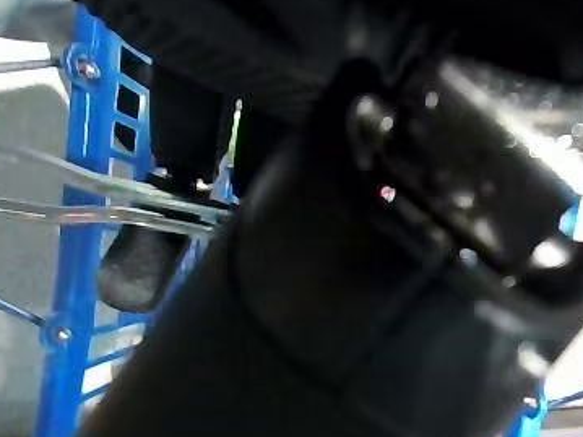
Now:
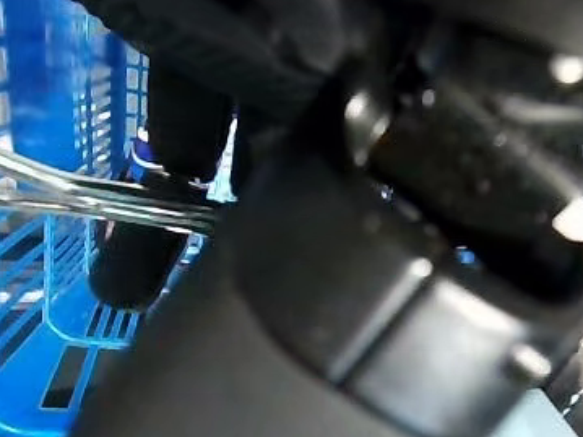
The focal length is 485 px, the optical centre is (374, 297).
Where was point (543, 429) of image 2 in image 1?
out of view
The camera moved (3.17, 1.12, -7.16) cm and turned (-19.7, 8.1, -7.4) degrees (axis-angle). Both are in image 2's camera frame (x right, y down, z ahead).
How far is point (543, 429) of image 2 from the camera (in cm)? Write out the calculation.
Match in image 1: out of view, so can't triangulate
Estimated depth ~ 103.9 cm
